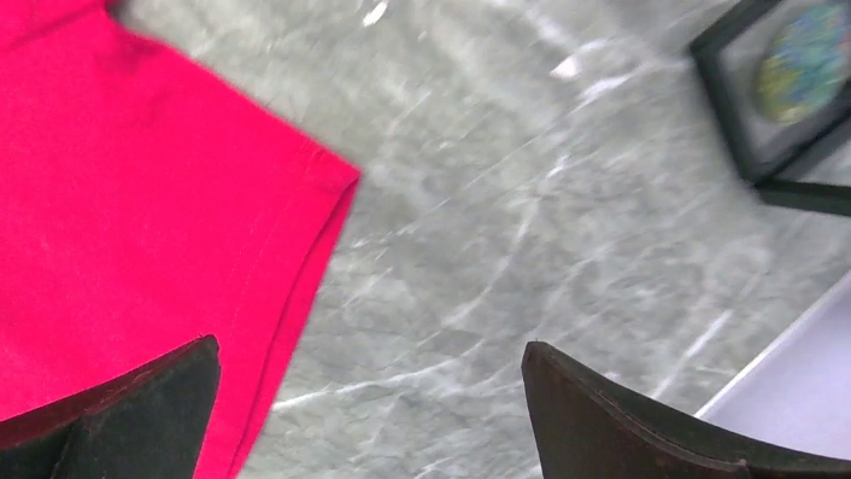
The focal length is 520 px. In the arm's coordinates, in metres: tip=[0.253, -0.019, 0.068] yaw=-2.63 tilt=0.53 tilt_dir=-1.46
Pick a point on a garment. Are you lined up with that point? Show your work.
Garment: pixel (106, 211)
Spot straight below the gripper: (338, 276)
Offset right in the image ~ -0.077 m
Offset up in the image ~ 0.033 m
Image right, in the arm's axes = (cos(yaw), sin(yaw)) = (cos(-2.63), sin(-2.63)) = (-0.872, -0.490)
Image up, in the arm's axes = (-sin(yaw), cos(yaw)) = (0.490, -0.872)
Move = offset right * image right + offset up * image up = -0.077 * (-0.872, -0.490) + 0.033 * (0.490, -0.872) = (0.083, 0.009) m
New position = tip + move = (0.253, -0.019) + (0.083, 0.009) = (0.336, -0.010) m
Distance to move = sqrt(0.083**2 + 0.009**2) = 0.083 m
Lined up (within 0.02 m)? 0.083 >= 0.02, so no
